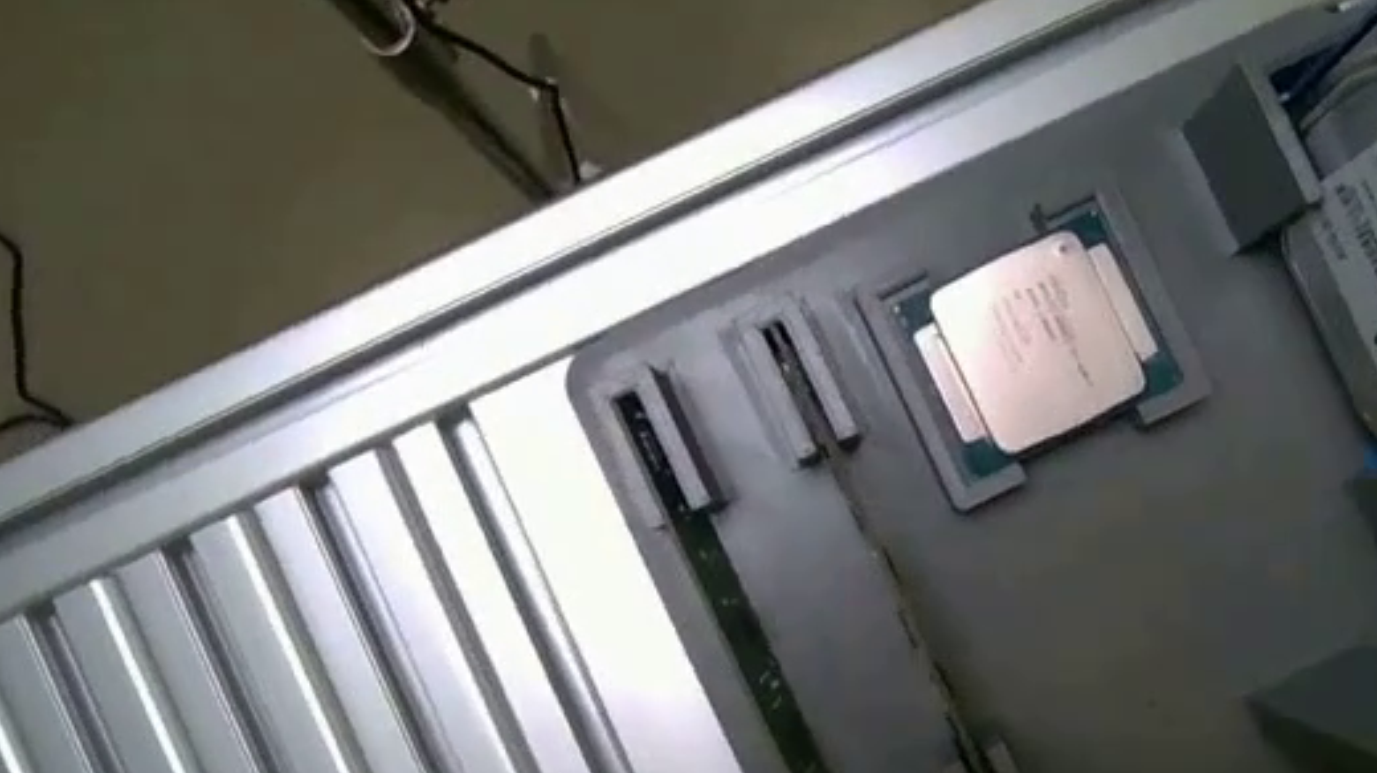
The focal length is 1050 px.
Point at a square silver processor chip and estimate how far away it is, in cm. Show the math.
Location: (1028, 324)
Edges: (943, 390), (1116, 304)
Size in pixels = sqrt((1116 - 943)^2 + (390 - 304)^2) = 193 px
Actual size ≈ 4.3 cm
Depth = focal length * actual size / size in pixels = 1050 * 4.3 / 193 = 23.4 cm
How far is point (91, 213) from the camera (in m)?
1.11
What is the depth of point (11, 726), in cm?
26.7
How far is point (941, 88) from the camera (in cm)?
25.9
